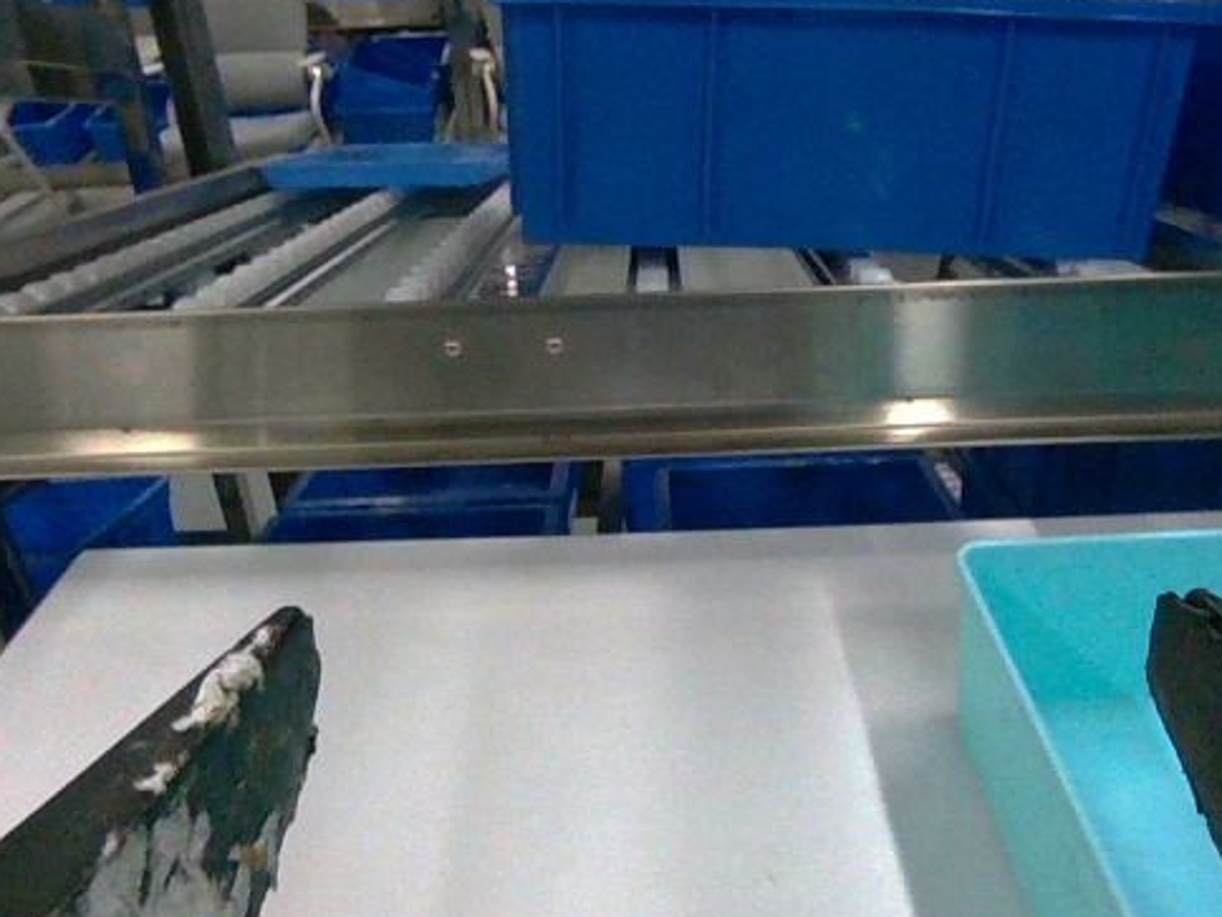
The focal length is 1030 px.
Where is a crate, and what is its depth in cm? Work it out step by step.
Position in the image: (763, 160)
Edges: (512, 109), (1171, 130)
Apparent size = √((1171 − 512)² + (130 − 109)²) = 659 px
True size ≈ 42.9 cm
Distance from the camera = focal length × true size ÷ apparent size = 1030 × 42.9 ÷ 659 = 67.1 cm
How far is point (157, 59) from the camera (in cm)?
126.5
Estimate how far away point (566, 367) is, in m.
0.567
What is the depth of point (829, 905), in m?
0.418
